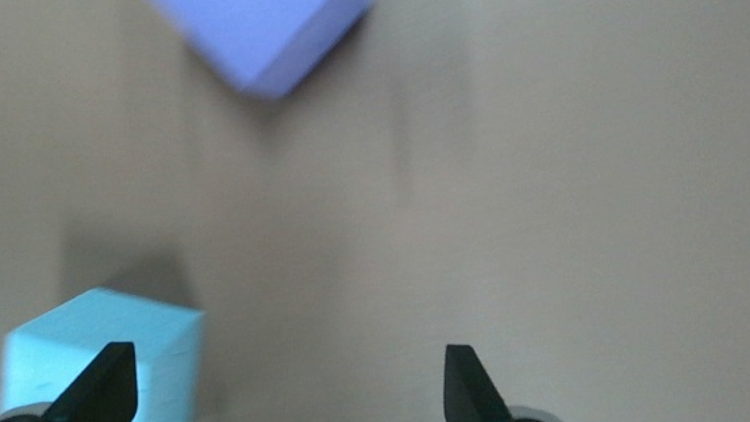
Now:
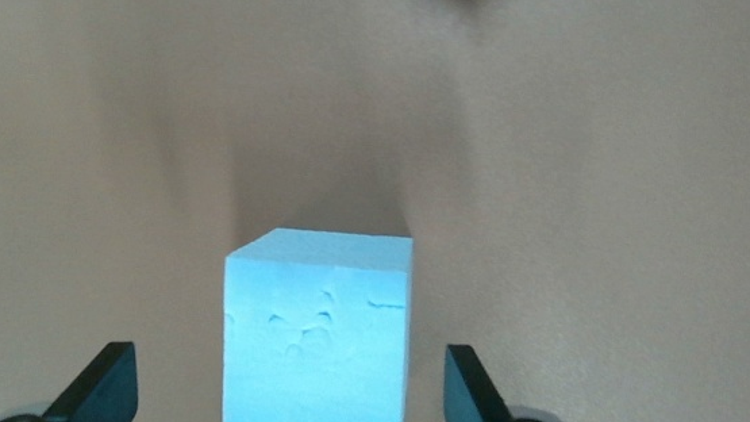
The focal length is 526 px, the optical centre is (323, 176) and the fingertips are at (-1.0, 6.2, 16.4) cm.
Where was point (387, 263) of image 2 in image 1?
[160, 335]
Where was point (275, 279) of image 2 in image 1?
[46, 355]
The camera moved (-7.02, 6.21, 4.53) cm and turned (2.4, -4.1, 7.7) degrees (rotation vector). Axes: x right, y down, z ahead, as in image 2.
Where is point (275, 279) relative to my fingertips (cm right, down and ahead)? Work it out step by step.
Same point in image 1: (46, 355)
Lens distortion: small
Corrected for the turn = (46, 355) rotated by (-2.4, 4.1, -7.7) degrees = (115, 406)
Shift in x = 115 − 275 = -160 px
Pixels from centre = 115 − 323 = -208 px
Depth = (focal length × move right − pixels from centre × move ahead) ÷ shift = (526 × (-7.02) − (-208) × 4.53) ÷ (-160) = (-3692.52 − (-942.24)) ÷ (-160) = -2750.28 ÷ (-160) = 17.2 cm
Right of the camera = (x − centre x) × depth ÷ focal length = (275 − 323) × 17.2 ÷ 526 = -1.6 cm
Down from the camera = (y − centre y) × depth ÷ focal length = (279 − 176) × 17.2 ÷ 526 = 3.4 cm
Offset = (right, down, depth) − fingertips = (-1.6, 3.4, 17.2) − (-1.0, 6.2, 16.4) = (-0.6, -2.8, 0.8) cm
Between the fingers? no
